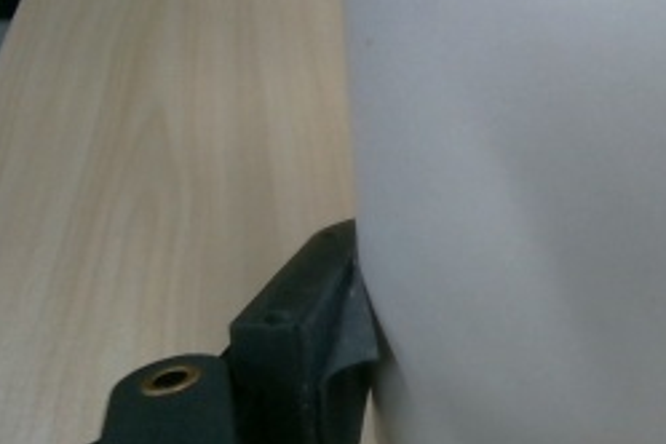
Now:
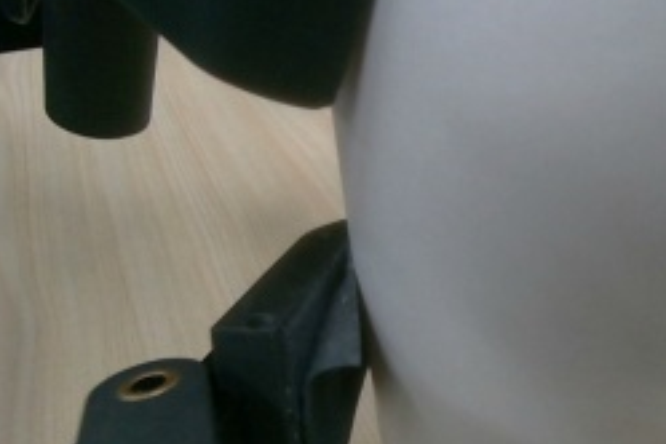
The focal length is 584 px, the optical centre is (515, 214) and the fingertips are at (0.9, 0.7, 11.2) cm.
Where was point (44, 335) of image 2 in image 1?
[197, 213]
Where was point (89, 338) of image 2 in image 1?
[235, 224]
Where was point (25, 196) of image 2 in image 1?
[194, 58]
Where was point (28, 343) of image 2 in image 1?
[184, 218]
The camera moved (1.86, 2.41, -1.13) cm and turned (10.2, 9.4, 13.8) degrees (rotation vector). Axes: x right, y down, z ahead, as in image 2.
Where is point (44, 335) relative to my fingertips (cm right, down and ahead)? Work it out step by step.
In image 1: (197, 213)
Lens distortion: small
With the camera's turn undone = (197, 213) rotated by (-10.2, -9.4, -13.8) degrees = (72, 424)
Parallax in y = 424 - 335 = 89 px
Pixels from centre = 424 - 214 = 210 px
Depth = (focal length * move down - pixels from centre * move ahead) / parallax = (584 * 2.41 - 210 * (-1.13)) / 89 = (1407.44 - (-237.3)) / 89 = 1644.74 / 89 = 18.5 cm
Right of the camera: about -15.1 cm
Down from the camera: about 3.9 cm
From the fingertips = (right, down, depth) - fingertips = (-15.1, 3.9, 18.5) - (0.9, 0.7, 11.2) = (-16.0, 3.2, 7.3) cm
Between the fingers? no
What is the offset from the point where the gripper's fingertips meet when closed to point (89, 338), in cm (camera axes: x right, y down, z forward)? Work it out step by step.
In image 1: (235, 224)
Lens distortion: small
With the camera's turn undone = (235, 224) rotated by (-10.2, -9.4, -13.8) degrees = (121, 424)
Parallax in y = 424 - 338 = 86 px
Pixels from centre = 424 - 214 = 210 px
Depth = (focal length * move down - pixels from centre * move ahead) / parallax = (584 * 2.41 - 210 * (-1.13)) / 86 = (1407.44 - (-237.3)) / 86 = 1644.74 / 86 = 19.1 cm
Right of the camera: about -14.1 cm
Down from the camera: about 4.1 cm
From the fingertips = (right, down, depth) - fingertips = (-14.1, 4.1, 19.1) - (0.9, 0.7, 11.2) = (-15.0, 3.4, 7.9) cm
Between the fingers? no
